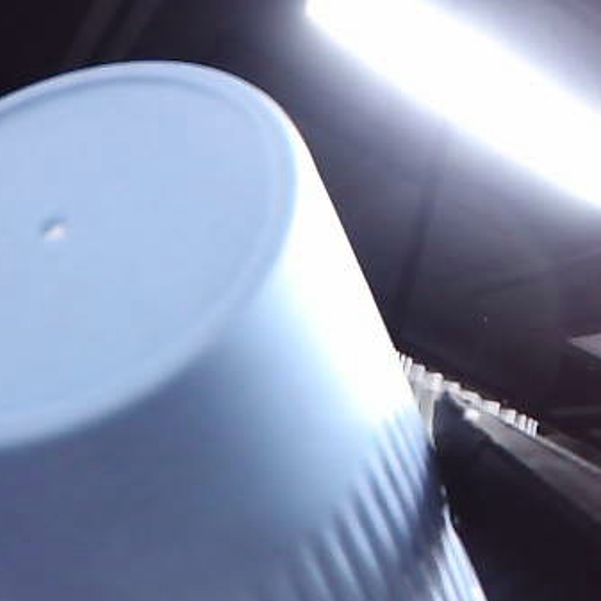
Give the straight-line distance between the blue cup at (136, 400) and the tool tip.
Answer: 6 centimeters from the fingertips.
